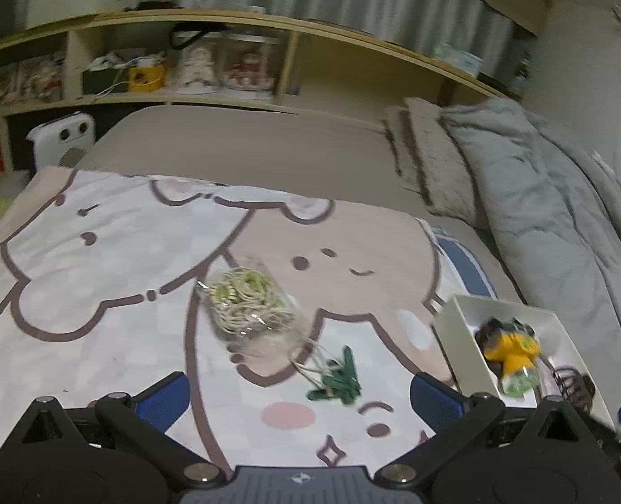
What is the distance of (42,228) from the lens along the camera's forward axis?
1.139ft

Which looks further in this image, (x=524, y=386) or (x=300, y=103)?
(x=300, y=103)

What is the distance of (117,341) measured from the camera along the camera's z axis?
27.2cm

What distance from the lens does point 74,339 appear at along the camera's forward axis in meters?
0.255

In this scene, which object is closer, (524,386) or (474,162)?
(524,386)

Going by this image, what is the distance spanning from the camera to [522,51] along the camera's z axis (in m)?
1.023

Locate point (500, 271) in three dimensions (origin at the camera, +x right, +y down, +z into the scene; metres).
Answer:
(0.390, 0.029, 0.607)

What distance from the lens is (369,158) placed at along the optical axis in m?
0.850

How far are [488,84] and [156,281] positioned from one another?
128.3 centimetres

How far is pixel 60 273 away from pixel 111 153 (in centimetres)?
37.8

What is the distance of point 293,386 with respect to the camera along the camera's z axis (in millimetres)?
294

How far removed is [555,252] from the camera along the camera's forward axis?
0.521 metres

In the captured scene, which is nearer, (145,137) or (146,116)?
(145,137)

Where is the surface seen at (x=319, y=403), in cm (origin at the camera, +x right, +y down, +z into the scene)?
(0.9, 13.9, 28.6)

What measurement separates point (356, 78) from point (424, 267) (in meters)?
0.952

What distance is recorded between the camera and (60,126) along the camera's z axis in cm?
71.1

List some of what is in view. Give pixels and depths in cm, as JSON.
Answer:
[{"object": "orange headlamp", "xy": [509, 356], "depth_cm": 34.2}, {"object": "cartoon blanket", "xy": [100, 262], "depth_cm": 34.2}, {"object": "wooden headboard shelf", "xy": [211, 65], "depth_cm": 92.5}, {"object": "grey duvet", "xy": [547, 204], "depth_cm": 59.7}, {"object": "white box", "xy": [453, 329], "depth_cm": 35.7}]

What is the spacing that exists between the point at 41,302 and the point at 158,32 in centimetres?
111.0
